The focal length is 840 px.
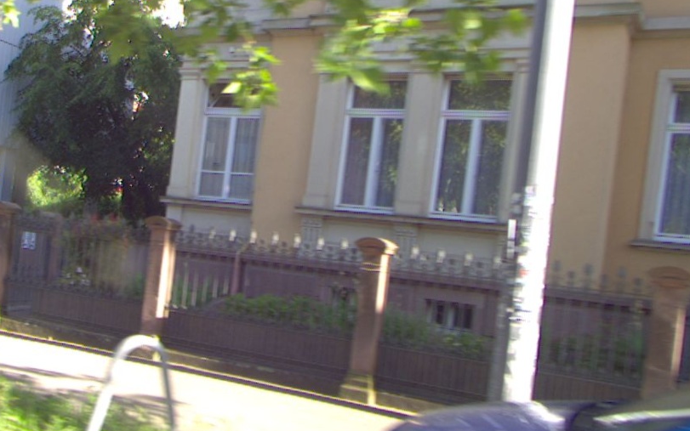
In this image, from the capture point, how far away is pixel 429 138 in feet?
42.6

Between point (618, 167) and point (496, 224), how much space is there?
5.89 ft

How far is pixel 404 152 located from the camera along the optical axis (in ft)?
43.0

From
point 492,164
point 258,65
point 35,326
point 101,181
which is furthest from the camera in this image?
point 101,181

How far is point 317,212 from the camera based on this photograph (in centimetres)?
1344

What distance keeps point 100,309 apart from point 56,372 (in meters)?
3.19

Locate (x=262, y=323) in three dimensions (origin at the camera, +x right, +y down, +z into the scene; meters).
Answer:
(-1.10, 1.36, 10.88)

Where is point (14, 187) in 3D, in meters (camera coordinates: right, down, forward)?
(-13.66, -1.17, 33.28)

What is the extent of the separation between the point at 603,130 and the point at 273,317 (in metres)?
5.09

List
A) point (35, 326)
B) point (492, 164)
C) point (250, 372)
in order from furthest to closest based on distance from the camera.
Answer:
1. point (492, 164)
2. point (35, 326)
3. point (250, 372)

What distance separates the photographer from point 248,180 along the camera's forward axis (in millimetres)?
14818

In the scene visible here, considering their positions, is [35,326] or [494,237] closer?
[35,326]

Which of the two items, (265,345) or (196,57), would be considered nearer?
(196,57)

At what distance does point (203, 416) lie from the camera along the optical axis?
7.57 meters

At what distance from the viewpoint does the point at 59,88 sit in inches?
986

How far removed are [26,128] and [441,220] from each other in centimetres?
1766

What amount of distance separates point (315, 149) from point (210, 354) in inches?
164

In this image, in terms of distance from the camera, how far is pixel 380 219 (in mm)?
13024

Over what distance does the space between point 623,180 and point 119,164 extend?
16863 mm

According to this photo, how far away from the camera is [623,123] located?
1273cm

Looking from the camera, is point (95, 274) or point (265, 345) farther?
point (95, 274)

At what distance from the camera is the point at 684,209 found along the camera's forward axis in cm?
1294

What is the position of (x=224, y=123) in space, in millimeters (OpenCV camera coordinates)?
(-2210, -1595, 15126)
